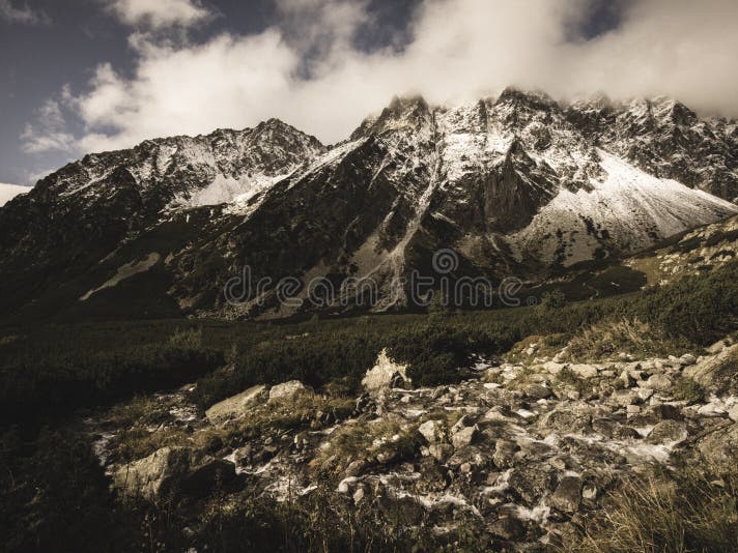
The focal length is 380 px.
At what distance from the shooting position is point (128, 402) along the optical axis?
44.9 feet

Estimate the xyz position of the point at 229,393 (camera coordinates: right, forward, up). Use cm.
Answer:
(-463, 1269, -392)

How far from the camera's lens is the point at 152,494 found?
6.14 metres

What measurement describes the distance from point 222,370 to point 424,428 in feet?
35.4

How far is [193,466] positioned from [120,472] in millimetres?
1680

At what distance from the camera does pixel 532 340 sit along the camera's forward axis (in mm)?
14726

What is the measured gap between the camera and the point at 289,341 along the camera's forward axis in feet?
64.5

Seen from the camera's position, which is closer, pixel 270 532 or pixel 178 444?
pixel 270 532

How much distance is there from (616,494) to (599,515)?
365 millimetres

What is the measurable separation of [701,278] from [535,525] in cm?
1591

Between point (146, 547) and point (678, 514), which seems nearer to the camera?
point (678, 514)

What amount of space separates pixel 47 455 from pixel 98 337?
27.7 m

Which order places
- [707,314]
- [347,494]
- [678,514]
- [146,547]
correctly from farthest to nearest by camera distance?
[707,314], [347,494], [146,547], [678,514]

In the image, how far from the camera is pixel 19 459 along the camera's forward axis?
7964 millimetres

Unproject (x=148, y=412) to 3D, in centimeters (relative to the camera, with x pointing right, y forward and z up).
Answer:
(-695, 1212, -434)

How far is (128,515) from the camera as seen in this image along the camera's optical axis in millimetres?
5347

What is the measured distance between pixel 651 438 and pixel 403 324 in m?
27.4

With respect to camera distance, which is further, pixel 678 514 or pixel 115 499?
pixel 115 499

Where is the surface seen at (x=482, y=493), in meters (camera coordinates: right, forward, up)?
(1.67, 5.46, -3.20)

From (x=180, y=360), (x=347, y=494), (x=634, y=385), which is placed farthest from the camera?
(x=180, y=360)

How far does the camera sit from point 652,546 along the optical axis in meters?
2.78

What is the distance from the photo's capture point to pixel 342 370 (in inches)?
540

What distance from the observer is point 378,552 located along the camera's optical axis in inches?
160
